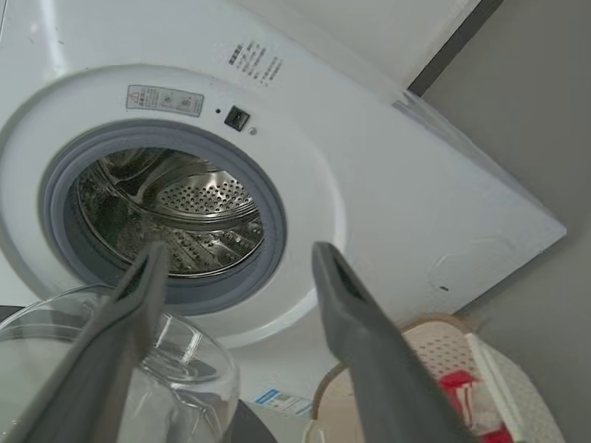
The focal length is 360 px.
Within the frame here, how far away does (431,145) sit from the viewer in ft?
1.40

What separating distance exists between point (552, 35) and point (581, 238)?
42.3 cm

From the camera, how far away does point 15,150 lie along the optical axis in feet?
1.26

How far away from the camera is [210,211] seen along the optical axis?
0.89 metres

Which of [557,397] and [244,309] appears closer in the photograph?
[557,397]

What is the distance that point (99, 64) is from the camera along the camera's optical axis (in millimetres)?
331

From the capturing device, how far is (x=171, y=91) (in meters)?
0.37

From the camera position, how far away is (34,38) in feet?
1.02

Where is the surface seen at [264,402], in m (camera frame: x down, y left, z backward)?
(0.386, 0.066, -0.763)

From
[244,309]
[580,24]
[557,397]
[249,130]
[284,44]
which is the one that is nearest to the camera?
[284,44]

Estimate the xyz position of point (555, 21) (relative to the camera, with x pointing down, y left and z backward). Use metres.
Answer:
(-0.372, -0.480, -0.756)

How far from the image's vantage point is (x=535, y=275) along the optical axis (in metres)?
0.58

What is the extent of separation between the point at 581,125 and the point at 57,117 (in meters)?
0.74

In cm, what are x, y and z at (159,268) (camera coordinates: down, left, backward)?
(1.3, 3.7, -9.5)

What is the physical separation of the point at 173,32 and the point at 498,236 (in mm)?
465

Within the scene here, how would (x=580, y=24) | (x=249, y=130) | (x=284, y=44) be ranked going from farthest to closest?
1. (x=580, y=24)
2. (x=249, y=130)
3. (x=284, y=44)

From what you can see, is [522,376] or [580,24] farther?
[580,24]

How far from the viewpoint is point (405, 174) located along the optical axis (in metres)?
0.45

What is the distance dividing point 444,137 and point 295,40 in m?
0.19

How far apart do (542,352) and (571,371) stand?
0.04 m

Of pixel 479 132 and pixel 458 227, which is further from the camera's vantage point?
pixel 479 132

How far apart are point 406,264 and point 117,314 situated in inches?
19.68

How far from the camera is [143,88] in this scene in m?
0.37
